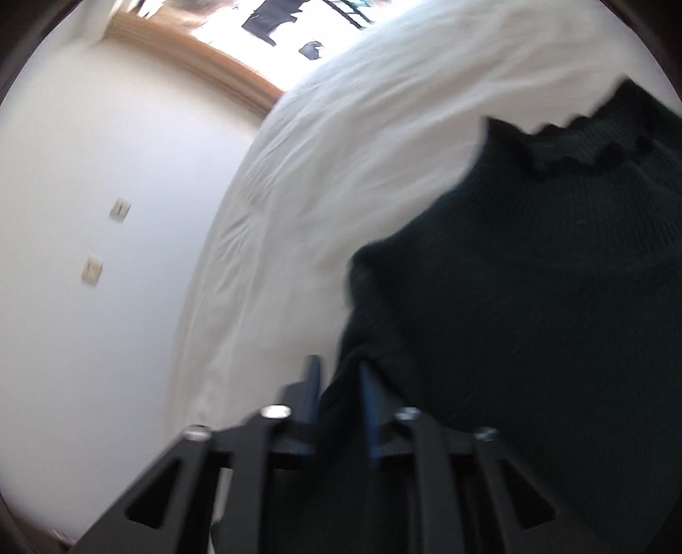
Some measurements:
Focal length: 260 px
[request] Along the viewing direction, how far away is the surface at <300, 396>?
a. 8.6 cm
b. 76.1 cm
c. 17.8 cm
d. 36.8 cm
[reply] a
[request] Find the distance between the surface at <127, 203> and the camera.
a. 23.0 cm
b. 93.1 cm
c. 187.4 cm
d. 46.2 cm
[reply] b
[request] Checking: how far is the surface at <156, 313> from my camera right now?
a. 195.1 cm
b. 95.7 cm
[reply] b
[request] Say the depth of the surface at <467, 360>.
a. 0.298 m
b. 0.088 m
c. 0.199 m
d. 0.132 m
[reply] b
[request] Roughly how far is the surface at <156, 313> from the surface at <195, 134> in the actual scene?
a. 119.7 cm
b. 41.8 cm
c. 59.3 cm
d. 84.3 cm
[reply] a
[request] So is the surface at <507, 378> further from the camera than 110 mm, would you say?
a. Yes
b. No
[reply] b
